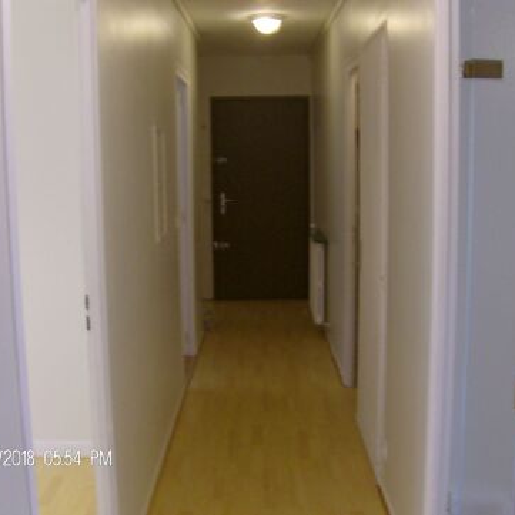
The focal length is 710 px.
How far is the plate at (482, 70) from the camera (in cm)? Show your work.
Edge pixels: (462, 68), (503, 69)
Actual span ~ 12.0 cm
Span in the image = sqrt((503 - 462)**2 + (69 - 68)**2) = 41 px
Depth = focal length * actual span / span in the image = 710 * 12.0 / 41 = 207.8 cm
